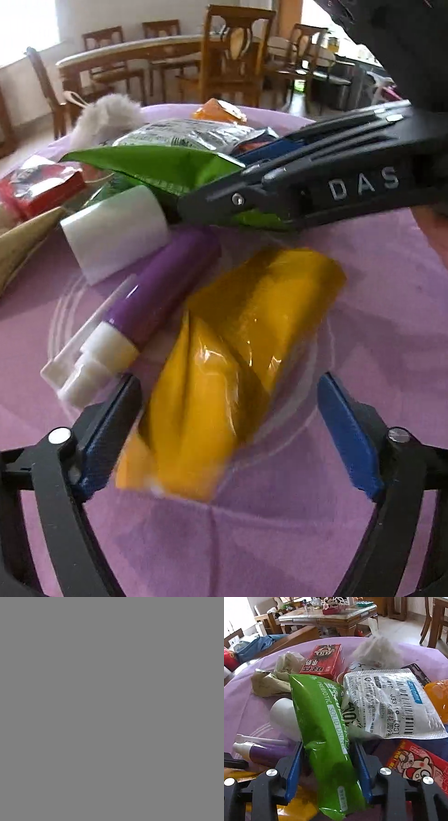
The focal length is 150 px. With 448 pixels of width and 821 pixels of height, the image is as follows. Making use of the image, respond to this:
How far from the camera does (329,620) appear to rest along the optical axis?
152.4 centimetres

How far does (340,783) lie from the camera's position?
0.321 ft

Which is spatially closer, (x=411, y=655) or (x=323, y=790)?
(x=323, y=790)

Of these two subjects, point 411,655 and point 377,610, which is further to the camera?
point 377,610

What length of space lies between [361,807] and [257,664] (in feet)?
1.257

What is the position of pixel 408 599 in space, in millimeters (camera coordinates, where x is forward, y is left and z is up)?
(2174, -1597, 2330)

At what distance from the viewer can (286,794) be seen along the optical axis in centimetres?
6.4

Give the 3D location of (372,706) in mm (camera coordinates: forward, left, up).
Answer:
(129, -33, 2)

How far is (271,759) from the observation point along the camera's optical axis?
0.468ft

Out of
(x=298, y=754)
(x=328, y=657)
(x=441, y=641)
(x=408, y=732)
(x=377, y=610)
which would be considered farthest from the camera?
(x=377, y=610)

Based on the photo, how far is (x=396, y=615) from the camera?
2378 mm

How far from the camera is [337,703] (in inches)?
4.67

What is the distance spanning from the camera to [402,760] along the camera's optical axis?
0.382 feet

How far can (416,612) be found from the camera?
2.296 m

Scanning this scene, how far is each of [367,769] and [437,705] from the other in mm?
124

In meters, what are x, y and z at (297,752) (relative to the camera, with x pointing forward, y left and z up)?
(0.100, 0.027, -0.031)

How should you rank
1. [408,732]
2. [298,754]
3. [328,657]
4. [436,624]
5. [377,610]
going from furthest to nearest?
[377,610]
[436,624]
[328,657]
[408,732]
[298,754]

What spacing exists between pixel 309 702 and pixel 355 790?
75 mm

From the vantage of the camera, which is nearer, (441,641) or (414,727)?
(414,727)

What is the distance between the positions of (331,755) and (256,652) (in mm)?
1026

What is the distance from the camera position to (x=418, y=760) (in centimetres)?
11.2

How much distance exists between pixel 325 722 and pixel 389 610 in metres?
3.293

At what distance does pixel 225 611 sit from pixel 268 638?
2.856m
